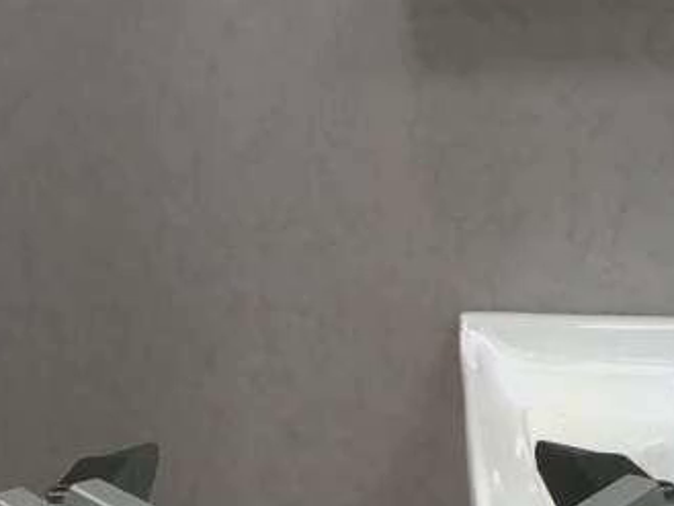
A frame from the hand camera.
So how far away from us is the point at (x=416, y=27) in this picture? The distance from the camera to the point at (x=416, y=27) is 30.2 inches.
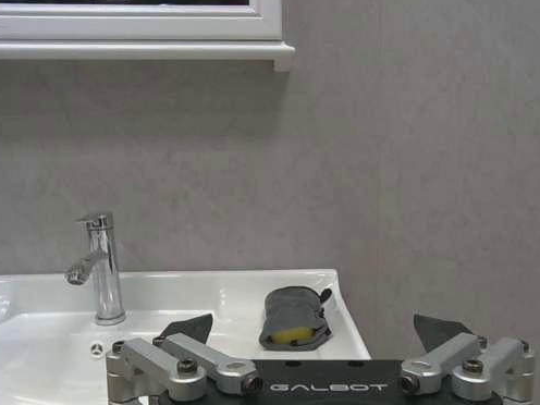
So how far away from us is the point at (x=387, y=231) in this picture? The distance from the camera to the point at (x=387, y=231) is 31.7 inches.
